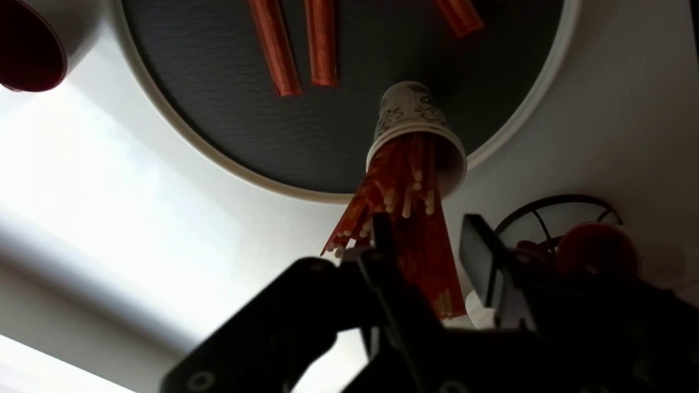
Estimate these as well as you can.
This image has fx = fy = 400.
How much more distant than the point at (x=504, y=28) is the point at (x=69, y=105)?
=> 9.0 centimetres
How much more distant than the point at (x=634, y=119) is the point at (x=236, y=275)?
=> 22.9 centimetres
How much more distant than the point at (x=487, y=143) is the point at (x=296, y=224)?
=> 12.7 centimetres
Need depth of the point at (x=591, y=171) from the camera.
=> 52.2 centimetres
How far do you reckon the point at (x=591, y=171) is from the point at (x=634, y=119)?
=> 8.1 centimetres
